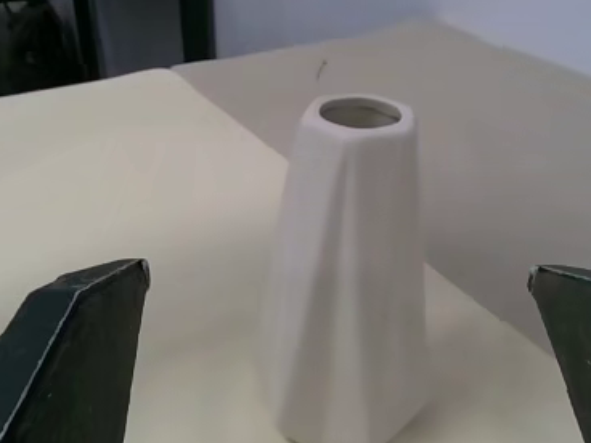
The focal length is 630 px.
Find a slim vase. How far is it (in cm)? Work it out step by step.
Pixel: (346, 366)
Endpoints: (271, 278), (423, 270)
Apparent size = √((423 − 271)² + (278 − 270)²) = 152 px
Actual size ≈ 6.3 cm
Depth = focal length × actual size ÷ apparent size = 630 × 6.3 ÷ 152 = 26.1 cm
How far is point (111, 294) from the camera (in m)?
0.09
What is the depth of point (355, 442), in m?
0.27
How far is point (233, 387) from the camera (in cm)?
31.7
